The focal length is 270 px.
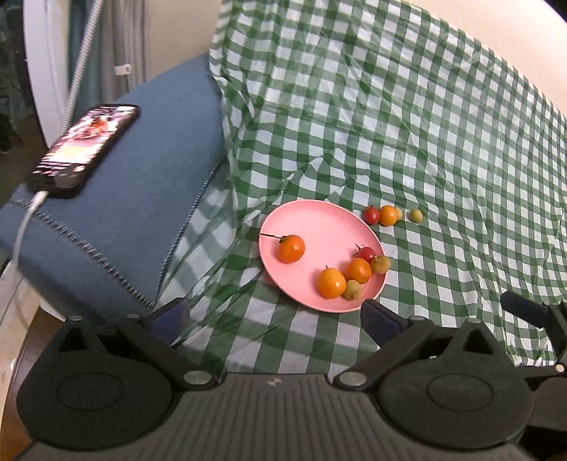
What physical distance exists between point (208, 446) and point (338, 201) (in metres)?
0.483

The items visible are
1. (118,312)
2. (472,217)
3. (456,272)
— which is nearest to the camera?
(118,312)

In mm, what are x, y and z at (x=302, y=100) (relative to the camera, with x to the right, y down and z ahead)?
(60, -313, 550)

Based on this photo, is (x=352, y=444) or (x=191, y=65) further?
(x=191, y=65)

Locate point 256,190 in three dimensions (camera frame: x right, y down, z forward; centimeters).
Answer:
(-3.4, -8.1, 45.5)

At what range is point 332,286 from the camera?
33.3cm

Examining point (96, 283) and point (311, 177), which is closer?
point (96, 283)

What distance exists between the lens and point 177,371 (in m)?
0.061

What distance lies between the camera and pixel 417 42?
47.0 cm

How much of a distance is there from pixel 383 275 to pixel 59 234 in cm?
39.6

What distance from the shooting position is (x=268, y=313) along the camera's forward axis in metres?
0.320

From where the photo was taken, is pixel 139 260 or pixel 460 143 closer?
pixel 139 260

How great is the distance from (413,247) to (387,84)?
0.407 m

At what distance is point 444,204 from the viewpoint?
54.6 cm

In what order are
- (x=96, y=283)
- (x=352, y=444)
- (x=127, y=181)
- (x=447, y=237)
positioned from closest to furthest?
(x=352, y=444) < (x=96, y=283) < (x=127, y=181) < (x=447, y=237)

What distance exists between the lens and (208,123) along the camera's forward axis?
35.7cm

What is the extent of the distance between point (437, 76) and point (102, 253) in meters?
0.793

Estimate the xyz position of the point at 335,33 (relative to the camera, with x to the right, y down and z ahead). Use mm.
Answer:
(143, -495, 490)

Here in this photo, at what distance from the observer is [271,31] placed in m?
0.474

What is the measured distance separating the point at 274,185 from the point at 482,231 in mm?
526

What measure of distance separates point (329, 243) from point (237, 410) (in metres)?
0.373

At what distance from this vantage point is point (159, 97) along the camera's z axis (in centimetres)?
32.0

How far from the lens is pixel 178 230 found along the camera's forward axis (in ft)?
1.053
